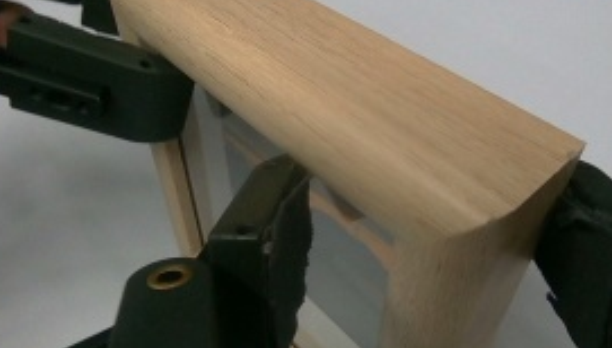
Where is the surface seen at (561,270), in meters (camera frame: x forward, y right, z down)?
(0.080, 0.044, 0.017)

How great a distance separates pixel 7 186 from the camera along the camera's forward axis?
264mm

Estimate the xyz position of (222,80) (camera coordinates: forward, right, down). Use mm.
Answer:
(92, -15, -17)

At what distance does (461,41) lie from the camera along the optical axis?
0.28 meters

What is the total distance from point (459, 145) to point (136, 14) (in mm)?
78

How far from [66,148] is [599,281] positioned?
26.7 cm

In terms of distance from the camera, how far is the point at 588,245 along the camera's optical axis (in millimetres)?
72

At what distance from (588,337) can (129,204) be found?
21.1 cm

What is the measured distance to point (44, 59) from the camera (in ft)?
0.40

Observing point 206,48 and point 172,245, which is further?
point 172,245

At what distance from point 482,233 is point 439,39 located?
0.24 metres

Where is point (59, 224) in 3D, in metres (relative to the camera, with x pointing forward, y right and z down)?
(0.242, -0.112, 0.023)

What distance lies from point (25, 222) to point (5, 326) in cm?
5.2

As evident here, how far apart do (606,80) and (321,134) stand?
227 millimetres

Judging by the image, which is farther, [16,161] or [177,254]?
[16,161]

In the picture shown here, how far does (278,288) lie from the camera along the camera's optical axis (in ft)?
0.24

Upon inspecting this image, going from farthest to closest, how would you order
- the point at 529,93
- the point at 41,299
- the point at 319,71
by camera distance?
the point at 529,93 > the point at 41,299 > the point at 319,71

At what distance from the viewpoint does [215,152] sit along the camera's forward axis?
0.14 meters

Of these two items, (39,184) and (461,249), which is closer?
(461,249)

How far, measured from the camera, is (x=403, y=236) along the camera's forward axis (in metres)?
0.07

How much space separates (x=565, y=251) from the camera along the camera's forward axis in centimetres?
7.8

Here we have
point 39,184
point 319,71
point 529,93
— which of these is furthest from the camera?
point 39,184

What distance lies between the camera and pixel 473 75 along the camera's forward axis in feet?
0.84
